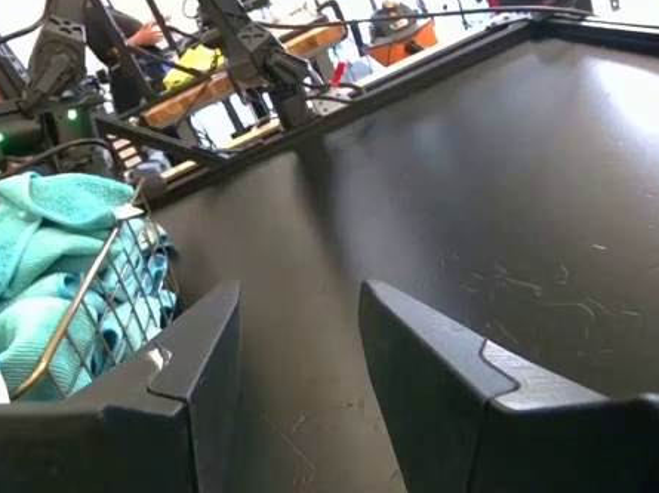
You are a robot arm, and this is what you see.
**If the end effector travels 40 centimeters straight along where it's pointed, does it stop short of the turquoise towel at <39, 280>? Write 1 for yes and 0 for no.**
0

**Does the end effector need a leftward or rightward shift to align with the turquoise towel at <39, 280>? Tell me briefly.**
That's left.

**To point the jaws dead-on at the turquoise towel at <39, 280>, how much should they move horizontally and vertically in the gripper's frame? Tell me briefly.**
Go 15.6 centimeters left and 8.4 centimeters down.

